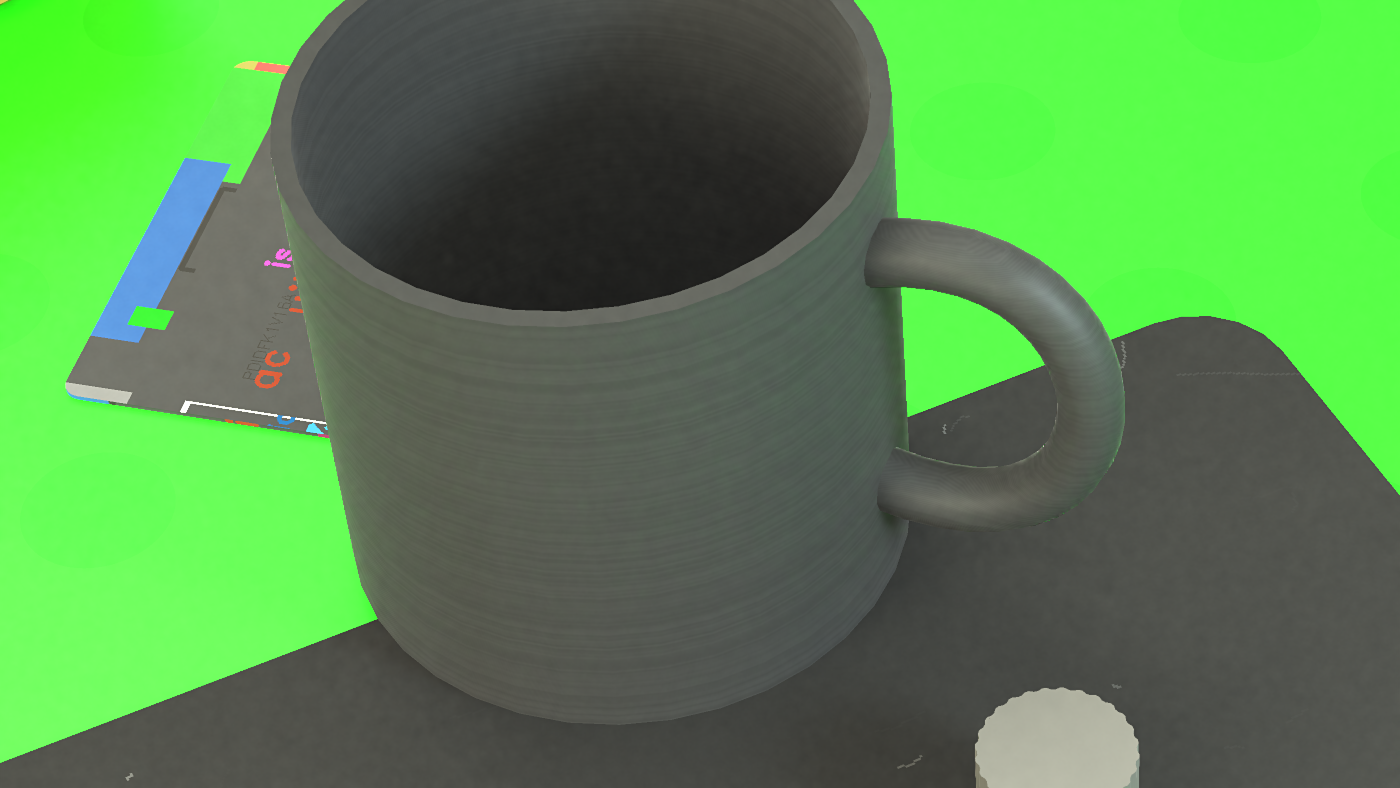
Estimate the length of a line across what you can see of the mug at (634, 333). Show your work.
Physical span ≈ 10.7 cm
Edges: (321, 398), (1027, 252)
Apparent span = √((1027 − 321)² + (398 − 252)²) = 721 px
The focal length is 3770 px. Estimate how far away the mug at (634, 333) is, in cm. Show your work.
Distance = focal length × physical span / apparent span = 3770 × 10.7 / 721 = 55.9 cm
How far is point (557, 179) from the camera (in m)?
0.606
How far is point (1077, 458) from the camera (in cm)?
54.7
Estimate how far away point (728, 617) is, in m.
0.558
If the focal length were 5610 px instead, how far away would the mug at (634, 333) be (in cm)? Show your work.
Distance = focal length × physical span / apparent span = 5610 × 10.7 / 721 = 83.3 cm
